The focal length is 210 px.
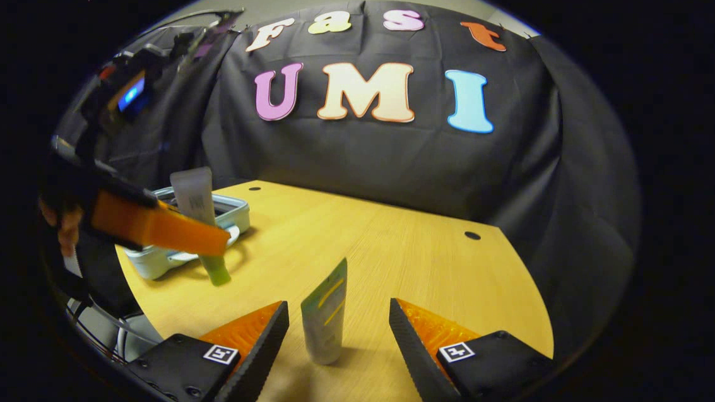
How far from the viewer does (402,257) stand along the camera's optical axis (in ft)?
1.447

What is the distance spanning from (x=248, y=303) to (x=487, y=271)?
0.512 m

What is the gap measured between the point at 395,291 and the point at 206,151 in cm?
121.5

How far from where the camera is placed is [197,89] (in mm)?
676

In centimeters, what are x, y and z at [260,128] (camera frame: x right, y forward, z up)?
(-44.2, 81.6, 39.8)

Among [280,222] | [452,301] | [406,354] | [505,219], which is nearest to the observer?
[406,354]

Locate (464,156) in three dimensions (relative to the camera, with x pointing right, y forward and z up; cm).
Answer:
(39.0, 64.7, 19.0)

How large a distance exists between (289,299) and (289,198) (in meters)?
0.529

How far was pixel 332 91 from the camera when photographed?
69.3 cm

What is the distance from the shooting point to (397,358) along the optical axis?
0.594 ft

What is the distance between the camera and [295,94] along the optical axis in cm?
72.9

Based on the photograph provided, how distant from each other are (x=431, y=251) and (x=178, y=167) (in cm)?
121.2

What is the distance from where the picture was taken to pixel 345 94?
0.686 m

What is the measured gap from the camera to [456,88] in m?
0.580

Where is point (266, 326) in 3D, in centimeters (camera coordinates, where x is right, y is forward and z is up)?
(-5.5, 9.3, -8.8)

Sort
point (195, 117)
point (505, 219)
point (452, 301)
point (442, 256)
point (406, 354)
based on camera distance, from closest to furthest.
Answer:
point (406, 354)
point (452, 301)
point (442, 256)
point (505, 219)
point (195, 117)

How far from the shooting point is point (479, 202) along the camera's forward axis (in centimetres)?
68.2

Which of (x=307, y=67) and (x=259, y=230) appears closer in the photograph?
(x=259, y=230)

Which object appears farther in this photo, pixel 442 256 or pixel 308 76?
pixel 308 76

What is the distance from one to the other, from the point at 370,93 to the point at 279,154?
48.7 centimetres

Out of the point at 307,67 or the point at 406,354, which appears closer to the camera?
the point at 406,354

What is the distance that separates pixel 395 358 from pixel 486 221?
2.334ft

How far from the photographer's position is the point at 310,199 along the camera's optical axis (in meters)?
0.759
